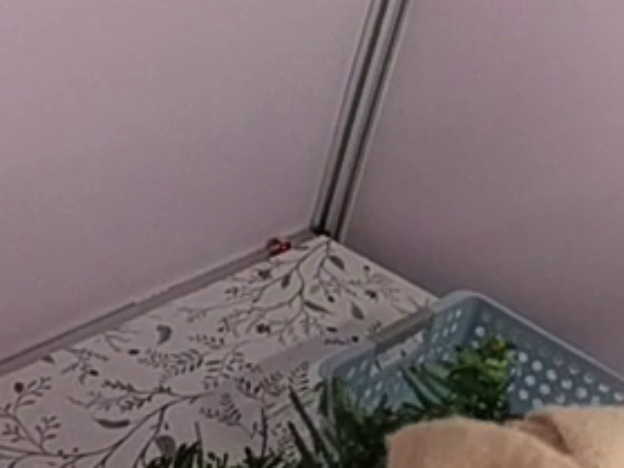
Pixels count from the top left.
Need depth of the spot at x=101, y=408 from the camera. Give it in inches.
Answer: The range from the camera to the spot at x=101, y=408 is 21.2 inches.
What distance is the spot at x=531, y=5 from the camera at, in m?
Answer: From where the picture was taken, the spot at x=531, y=5 is about 0.717 meters away.
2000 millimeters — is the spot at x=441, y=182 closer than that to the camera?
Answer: Yes
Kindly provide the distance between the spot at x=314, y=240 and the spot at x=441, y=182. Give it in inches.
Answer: The distance separating the spot at x=314, y=240 and the spot at x=441, y=182 is roughly 6.1 inches.
